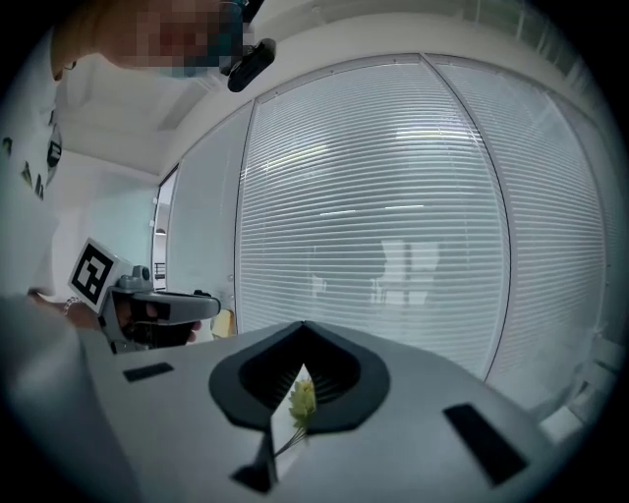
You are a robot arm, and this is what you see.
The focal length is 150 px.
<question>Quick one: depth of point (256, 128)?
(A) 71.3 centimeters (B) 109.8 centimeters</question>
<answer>A</answer>
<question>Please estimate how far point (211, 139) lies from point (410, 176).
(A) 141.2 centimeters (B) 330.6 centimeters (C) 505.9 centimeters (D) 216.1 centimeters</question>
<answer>A</answer>
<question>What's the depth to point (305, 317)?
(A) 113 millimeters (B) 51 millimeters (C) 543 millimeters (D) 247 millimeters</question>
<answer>C</answer>
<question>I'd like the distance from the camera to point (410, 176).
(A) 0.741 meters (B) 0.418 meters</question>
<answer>B</answer>
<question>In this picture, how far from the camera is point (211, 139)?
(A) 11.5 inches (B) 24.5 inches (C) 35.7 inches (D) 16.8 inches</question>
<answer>C</answer>
